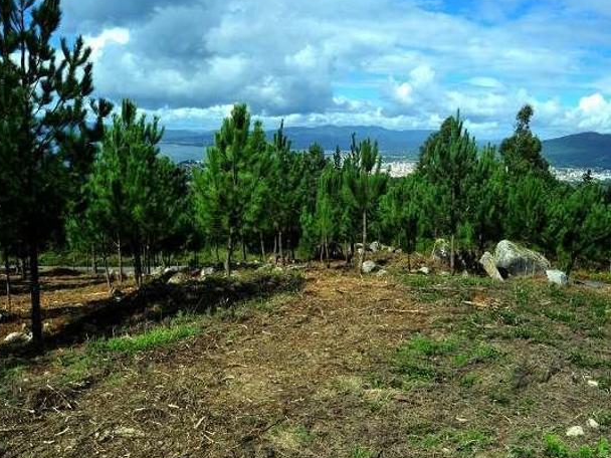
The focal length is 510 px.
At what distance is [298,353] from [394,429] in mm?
3618

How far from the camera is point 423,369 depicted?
964cm

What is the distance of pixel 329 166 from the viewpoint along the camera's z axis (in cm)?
4441

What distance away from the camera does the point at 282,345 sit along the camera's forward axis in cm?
1134

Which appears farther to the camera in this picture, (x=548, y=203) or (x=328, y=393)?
(x=548, y=203)

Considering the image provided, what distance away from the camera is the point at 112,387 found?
9.19 meters

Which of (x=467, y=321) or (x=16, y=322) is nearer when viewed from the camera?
(x=467, y=321)

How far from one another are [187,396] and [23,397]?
2.76 metres

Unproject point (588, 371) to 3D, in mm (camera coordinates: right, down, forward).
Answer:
(5582, 2806, 9901)

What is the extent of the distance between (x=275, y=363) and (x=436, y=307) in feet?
18.5

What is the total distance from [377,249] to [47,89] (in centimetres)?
4474

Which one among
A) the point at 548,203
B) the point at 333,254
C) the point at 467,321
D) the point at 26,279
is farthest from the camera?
the point at 333,254

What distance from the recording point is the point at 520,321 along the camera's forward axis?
12.8 m

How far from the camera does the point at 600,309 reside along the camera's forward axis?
14980mm

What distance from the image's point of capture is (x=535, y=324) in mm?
12660

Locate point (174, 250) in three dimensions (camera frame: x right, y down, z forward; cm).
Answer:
(-1291, 215, 5041)

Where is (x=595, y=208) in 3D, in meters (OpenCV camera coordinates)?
(19.23, -1.36, 33.39)

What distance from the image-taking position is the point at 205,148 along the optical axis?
23.4m

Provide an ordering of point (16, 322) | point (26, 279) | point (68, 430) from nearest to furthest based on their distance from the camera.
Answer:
point (68, 430)
point (16, 322)
point (26, 279)

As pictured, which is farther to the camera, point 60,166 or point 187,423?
point 60,166

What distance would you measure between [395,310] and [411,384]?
4.76 m

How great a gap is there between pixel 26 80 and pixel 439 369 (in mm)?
12072

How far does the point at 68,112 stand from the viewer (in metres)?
13.3
